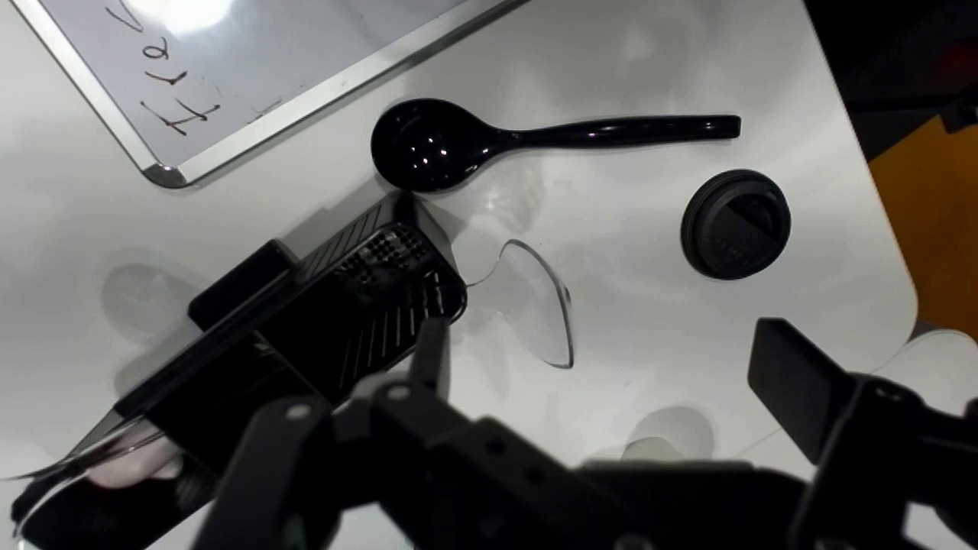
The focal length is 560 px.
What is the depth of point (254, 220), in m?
0.364
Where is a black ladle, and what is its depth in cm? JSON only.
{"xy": [432, 143], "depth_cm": 34.9}
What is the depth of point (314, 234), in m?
0.372
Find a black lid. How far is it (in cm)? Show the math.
Position in the image: (735, 234)
Edges: (694, 267), (776, 185)
Span in the image = sqrt((776 - 694)^2 + (267 - 185)^2) = 116 px
True span: about 7.8 cm
Depth = focal length * true span / span in the image = 560 * 7.8 / 116 = 37.7 cm
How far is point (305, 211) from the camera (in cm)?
36.7
